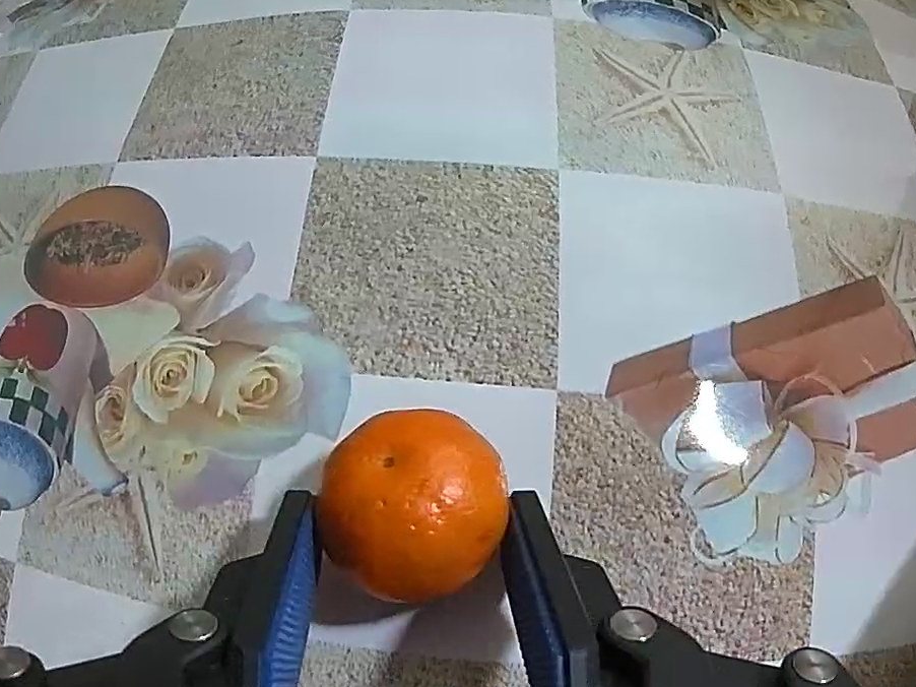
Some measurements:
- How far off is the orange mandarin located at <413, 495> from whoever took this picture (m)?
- Approximately 0.103 m
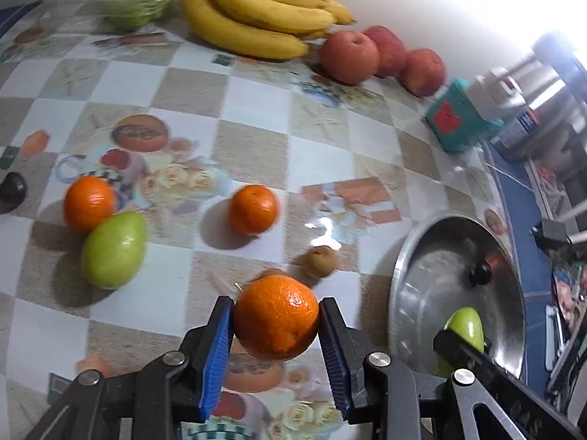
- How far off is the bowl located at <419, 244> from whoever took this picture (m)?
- Approximately 0.235 m
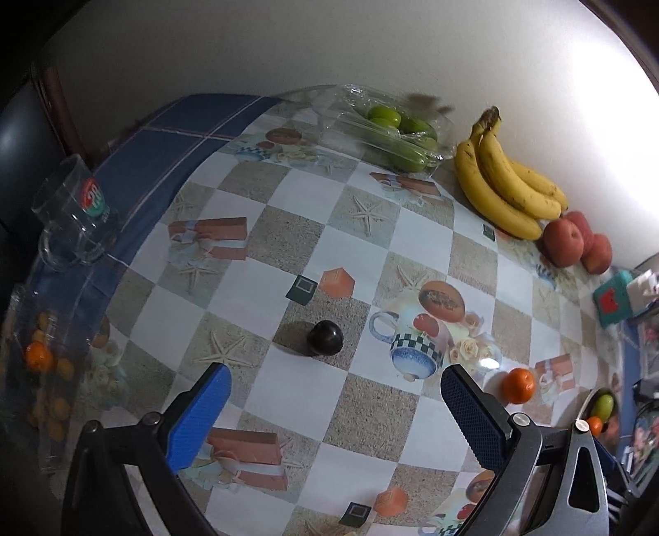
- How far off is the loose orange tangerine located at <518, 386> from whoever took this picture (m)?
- Approximately 0.178 m
